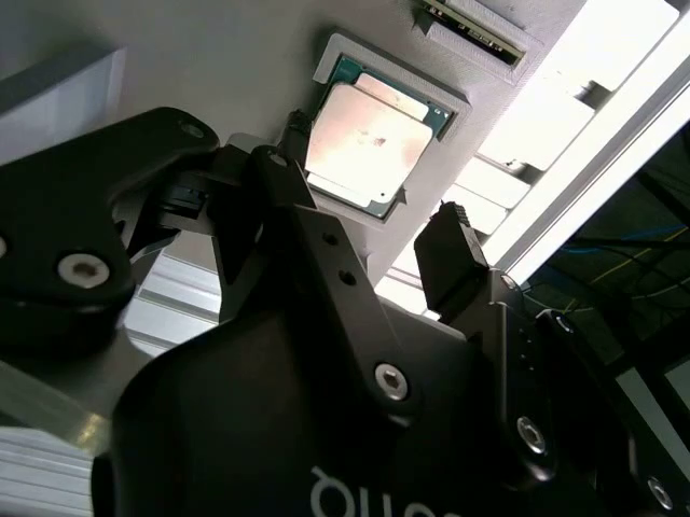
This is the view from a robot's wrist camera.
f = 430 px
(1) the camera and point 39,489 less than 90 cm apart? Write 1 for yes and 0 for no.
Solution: 1
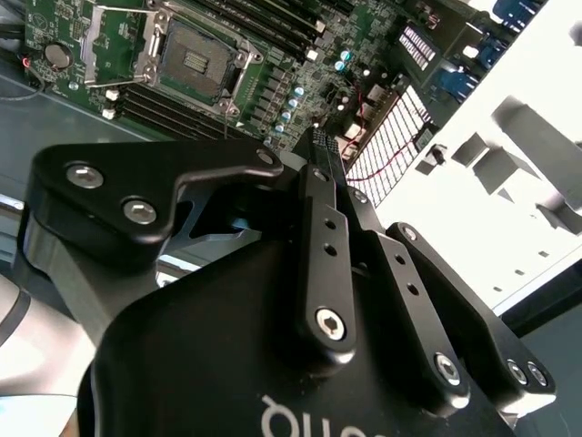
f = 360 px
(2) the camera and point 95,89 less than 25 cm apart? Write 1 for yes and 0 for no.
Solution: 0
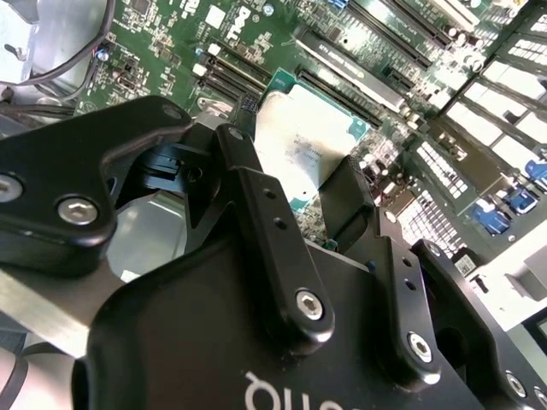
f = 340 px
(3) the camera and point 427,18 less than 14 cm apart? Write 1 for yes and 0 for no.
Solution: 0
